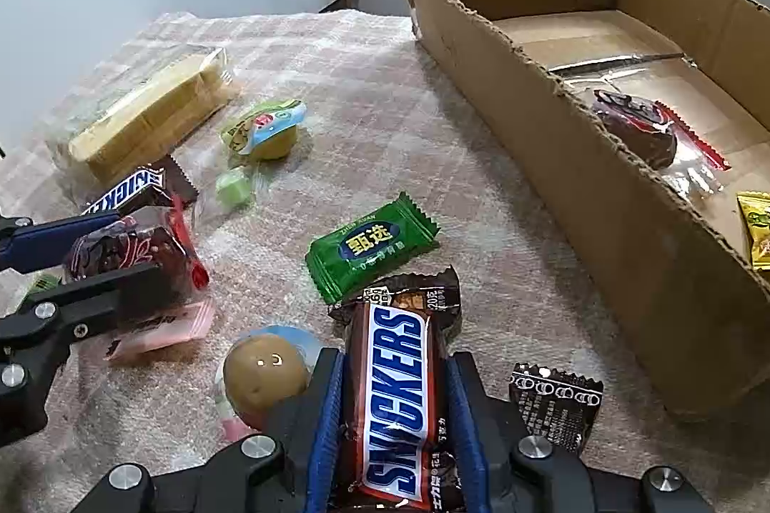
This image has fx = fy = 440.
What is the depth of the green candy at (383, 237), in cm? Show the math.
Real span ≈ 4.6 cm
Edge pixels: (312, 280), (425, 213)
Span in the image = √((425 − 312)² + (280 − 213)²) = 131 px
Depth = focal length × real span / span in the image = 440 × 4.6 / 131 = 15.5 cm
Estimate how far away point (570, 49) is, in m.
0.216
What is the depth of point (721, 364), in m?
0.076
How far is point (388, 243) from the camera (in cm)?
15.1
